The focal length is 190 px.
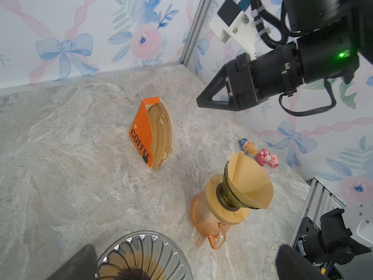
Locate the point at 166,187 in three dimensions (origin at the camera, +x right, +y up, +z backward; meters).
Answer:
(-0.049, -0.110, -0.458)

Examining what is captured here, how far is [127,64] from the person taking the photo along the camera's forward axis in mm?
712

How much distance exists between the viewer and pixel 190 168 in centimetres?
52.2

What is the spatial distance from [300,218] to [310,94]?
1.258 ft

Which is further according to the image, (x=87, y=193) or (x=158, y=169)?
(x=158, y=169)

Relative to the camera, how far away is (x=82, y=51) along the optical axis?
56.1 cm

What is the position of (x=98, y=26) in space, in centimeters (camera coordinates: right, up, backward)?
(-25.0, 30.1, -54.8)

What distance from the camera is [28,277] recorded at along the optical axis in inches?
10.99

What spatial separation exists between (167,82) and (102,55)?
0.232m

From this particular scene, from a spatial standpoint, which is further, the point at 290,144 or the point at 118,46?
the point at 290,144

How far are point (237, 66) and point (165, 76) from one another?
543mm

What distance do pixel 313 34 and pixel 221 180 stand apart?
27.6cm

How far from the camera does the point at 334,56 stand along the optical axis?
0.726 ft

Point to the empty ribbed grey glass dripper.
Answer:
[142,271]

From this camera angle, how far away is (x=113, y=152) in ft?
1.518

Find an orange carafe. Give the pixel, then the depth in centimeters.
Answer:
[207,215], 39.8 centimeters

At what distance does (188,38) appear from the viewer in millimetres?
852

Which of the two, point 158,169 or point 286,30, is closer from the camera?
point 286,30

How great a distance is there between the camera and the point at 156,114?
0.470 m
